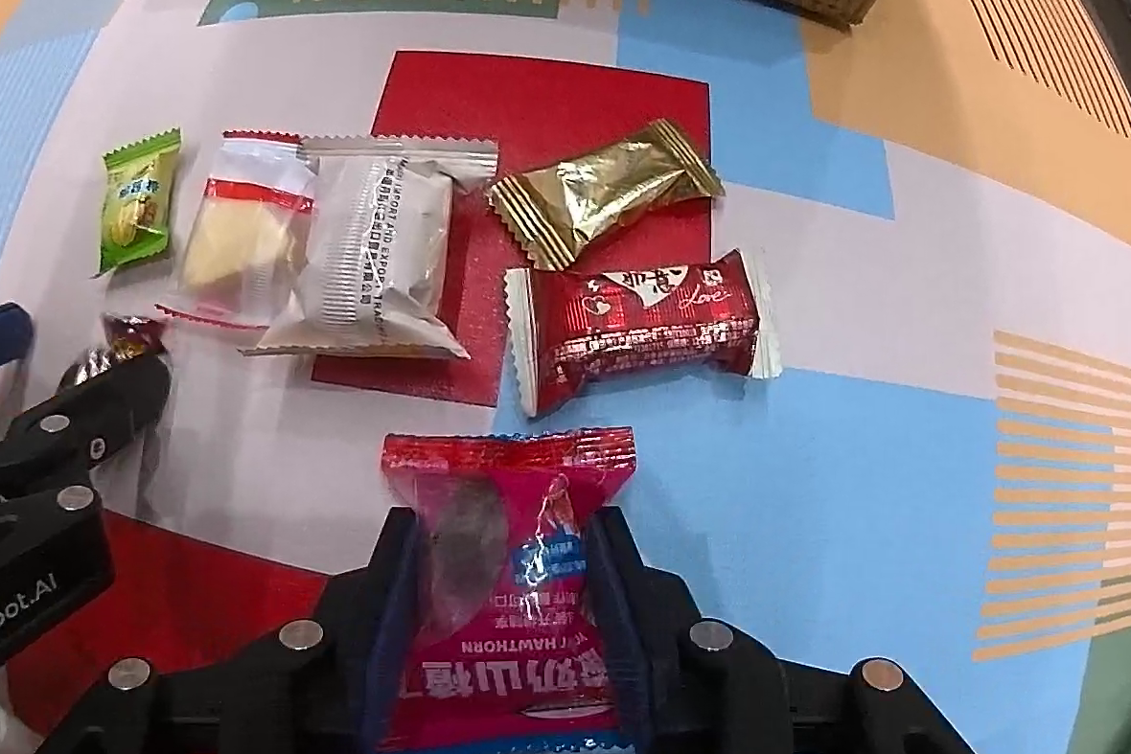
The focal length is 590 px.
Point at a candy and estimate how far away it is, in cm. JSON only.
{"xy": [578, 330], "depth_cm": 12.3}
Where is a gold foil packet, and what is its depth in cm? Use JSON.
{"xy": [556, 208], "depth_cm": 13.8}
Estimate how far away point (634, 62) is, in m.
0.157
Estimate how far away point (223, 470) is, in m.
0.138
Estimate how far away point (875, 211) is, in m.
0.145
